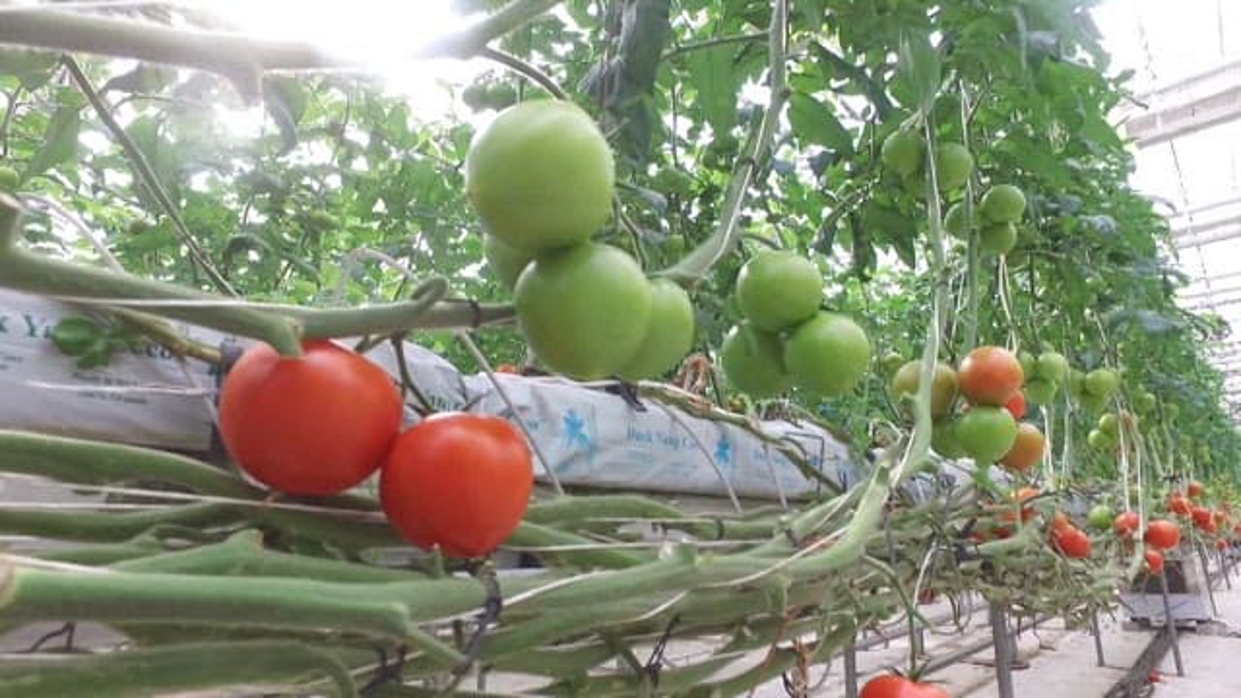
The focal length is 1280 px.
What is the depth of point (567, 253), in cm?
58.9
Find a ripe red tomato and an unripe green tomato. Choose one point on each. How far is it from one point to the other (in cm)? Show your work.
Ripe red tomato: at (309, 417), depth ≈ 53.6 cm
Unripe green tomato: at (664, 332), depth ≈ 64.6 cm
Difference in the image plane ≈ 15.7 cm
Depth difference = 64.6 − 53.6 = 11.0 cm
Distance = √(difference in the image plane² + depth difference²) = √(15.7² + 11.0²) = 19.2 cm
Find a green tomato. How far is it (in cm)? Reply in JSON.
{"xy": [541, 175], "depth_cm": 56.2}
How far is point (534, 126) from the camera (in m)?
0.568
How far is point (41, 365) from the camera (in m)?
0.742
